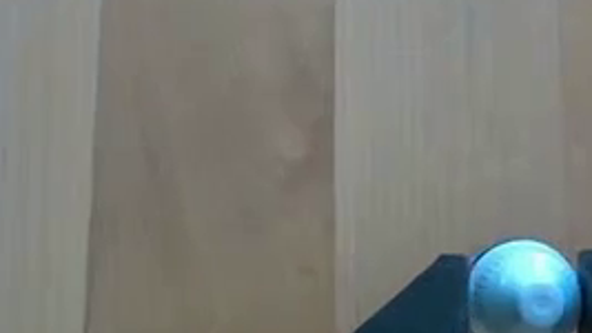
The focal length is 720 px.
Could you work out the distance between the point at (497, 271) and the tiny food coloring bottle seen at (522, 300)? I get 6 mm.
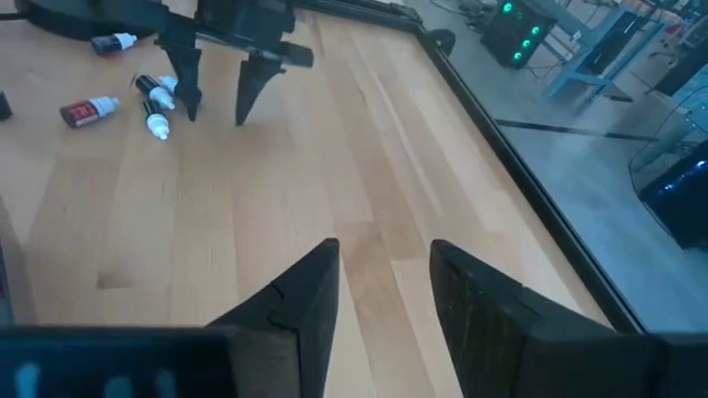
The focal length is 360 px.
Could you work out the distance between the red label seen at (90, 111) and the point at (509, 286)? I get 385 mm.
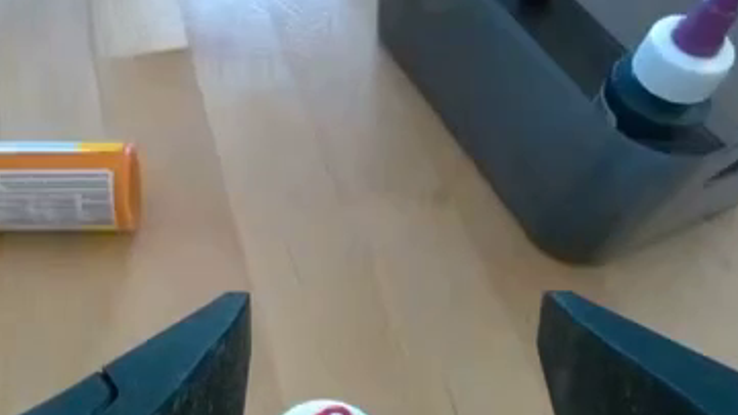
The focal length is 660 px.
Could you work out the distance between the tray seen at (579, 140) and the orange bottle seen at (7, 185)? I get 214 mm.
